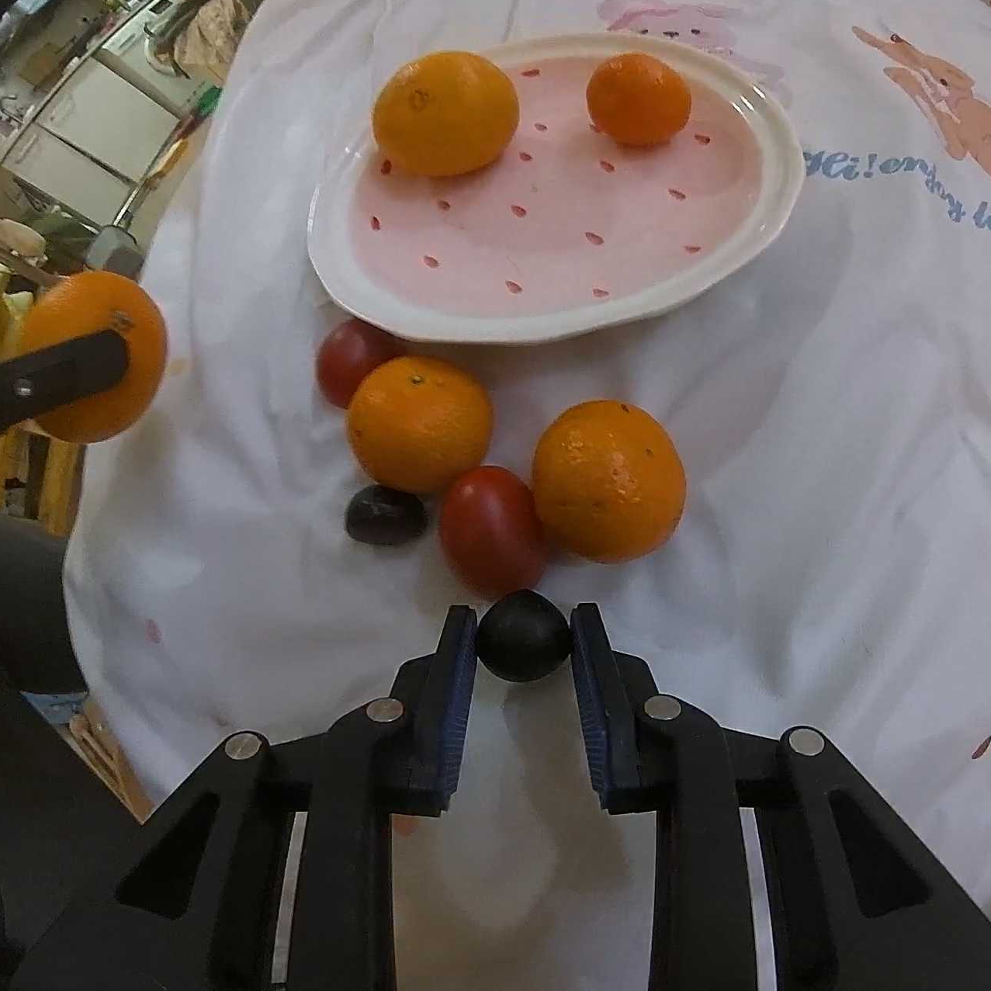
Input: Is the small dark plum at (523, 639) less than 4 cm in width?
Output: yes
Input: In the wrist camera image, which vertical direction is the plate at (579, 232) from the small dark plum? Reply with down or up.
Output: up
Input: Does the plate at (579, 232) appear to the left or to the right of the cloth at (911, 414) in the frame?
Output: left
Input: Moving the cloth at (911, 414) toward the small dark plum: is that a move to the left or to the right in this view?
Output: left
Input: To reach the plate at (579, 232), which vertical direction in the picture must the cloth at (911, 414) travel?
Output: up
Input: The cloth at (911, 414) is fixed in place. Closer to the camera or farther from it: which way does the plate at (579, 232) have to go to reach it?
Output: closer
